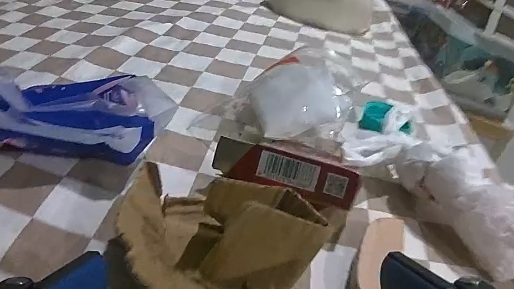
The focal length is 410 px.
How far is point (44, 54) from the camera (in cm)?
38.7
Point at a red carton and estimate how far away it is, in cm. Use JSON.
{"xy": [289, 171], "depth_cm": 24.2}
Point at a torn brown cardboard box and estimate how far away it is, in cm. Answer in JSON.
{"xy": [238, 247], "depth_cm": 16.1}
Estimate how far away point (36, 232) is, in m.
0.202
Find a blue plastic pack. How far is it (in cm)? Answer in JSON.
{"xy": [61, 120], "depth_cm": 23.1}
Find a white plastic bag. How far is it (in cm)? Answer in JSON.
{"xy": [483, 208], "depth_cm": 22.8}
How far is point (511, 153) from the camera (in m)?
1.118
